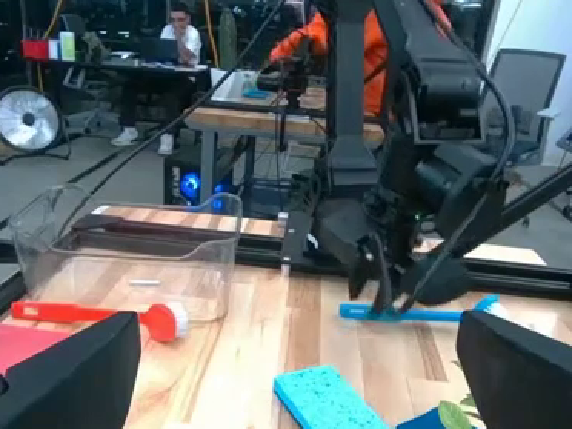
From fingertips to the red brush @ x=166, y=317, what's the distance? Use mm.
around 426 millimeters

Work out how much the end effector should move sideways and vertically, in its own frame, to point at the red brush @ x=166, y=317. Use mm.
left by 105 millimeters / down by 187 millimeters

